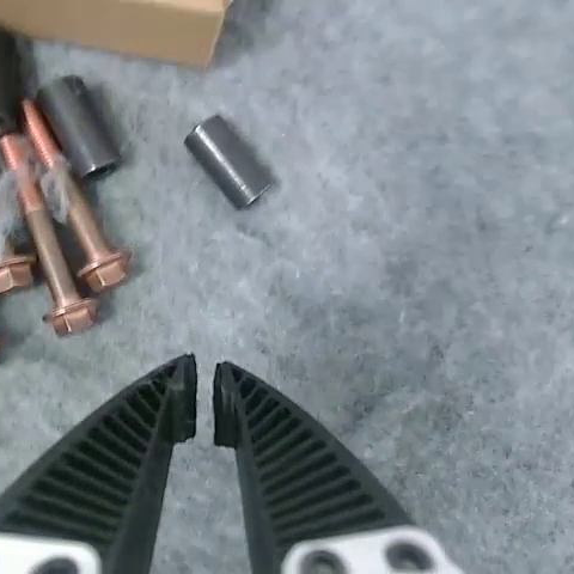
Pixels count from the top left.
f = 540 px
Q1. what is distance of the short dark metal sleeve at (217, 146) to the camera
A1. It's 21.6cm away.

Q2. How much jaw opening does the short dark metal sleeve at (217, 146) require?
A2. Approximately 2.0cm.

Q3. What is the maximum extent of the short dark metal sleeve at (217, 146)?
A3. That's around 3.7cm.

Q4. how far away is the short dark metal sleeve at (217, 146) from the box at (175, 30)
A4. 4.5cm

